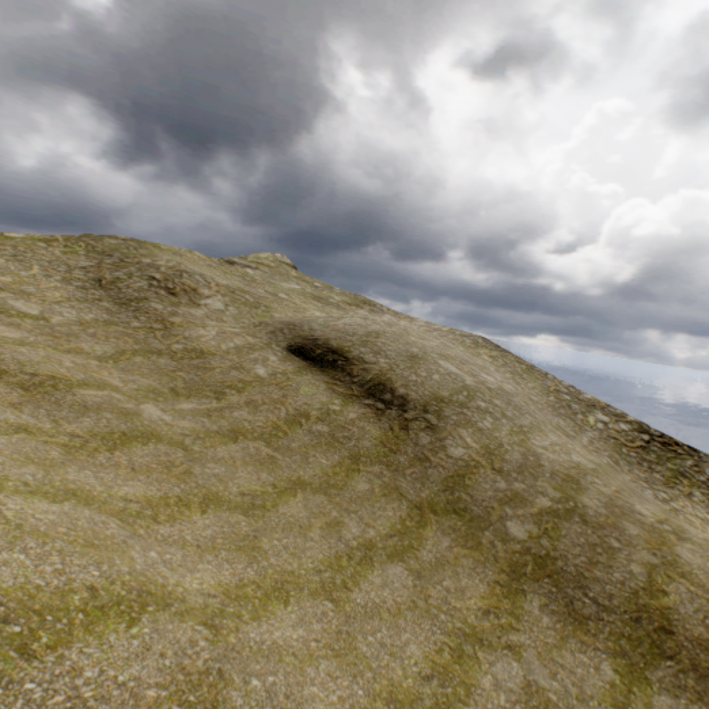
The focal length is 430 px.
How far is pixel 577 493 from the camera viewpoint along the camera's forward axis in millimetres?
15707

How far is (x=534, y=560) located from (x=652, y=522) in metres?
6.39

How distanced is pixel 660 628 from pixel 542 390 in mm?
25265

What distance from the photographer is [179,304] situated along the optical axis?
24928mm

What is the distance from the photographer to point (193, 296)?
2656cm

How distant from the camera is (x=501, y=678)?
9.07 metres

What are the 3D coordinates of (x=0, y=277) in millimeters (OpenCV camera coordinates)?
(-16242, -3493, 20429)

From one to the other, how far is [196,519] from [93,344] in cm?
1067

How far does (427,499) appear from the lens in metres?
14.3

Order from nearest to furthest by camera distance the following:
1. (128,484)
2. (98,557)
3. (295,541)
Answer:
(98,557)
(128,484)
(295,541)

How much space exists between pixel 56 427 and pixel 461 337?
112ft

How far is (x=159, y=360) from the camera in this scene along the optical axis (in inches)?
708

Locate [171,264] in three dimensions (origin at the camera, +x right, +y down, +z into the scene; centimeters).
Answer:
(-1211, -596, 2930)

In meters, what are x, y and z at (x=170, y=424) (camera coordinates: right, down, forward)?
(-5.76, 2.22, 13.77)

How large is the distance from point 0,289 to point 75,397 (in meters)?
10.0

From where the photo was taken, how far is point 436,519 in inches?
533

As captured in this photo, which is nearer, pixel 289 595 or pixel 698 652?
pixel 289 595

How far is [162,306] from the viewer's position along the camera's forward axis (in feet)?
76.8

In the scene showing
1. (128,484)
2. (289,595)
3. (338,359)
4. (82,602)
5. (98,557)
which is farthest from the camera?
(338,359)

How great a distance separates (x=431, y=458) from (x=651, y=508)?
951 centimetres

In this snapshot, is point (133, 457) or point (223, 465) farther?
point (223, 465)

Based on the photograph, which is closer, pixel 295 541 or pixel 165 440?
pixel 295 541

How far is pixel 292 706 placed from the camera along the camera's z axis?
621cm
